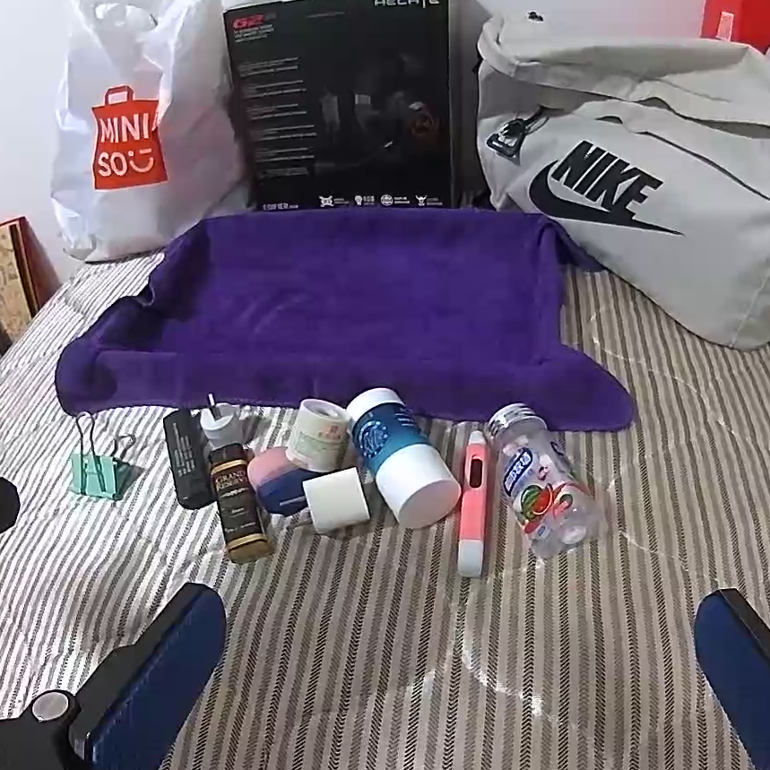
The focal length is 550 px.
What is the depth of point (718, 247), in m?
0.327
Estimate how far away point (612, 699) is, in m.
0.216
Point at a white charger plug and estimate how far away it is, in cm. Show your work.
Pixel: (336, 500)
Endpoints: (308, 510), (364, 494)
Span in the image = sqrt((364 - 308)^2 + (510 - 494)^2) = 58 px
True span: about 2.9 cm
Distance = focal length * true span / span in the image = 550 * 2.9 / 58 = 27.5 cm
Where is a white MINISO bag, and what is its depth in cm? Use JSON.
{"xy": [136, 116], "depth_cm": 37.5}
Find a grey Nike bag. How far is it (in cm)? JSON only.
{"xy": [709, 188], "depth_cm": 31.6}
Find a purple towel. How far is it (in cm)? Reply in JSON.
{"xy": [352, 306], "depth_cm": 40.7}
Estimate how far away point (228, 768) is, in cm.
19.4
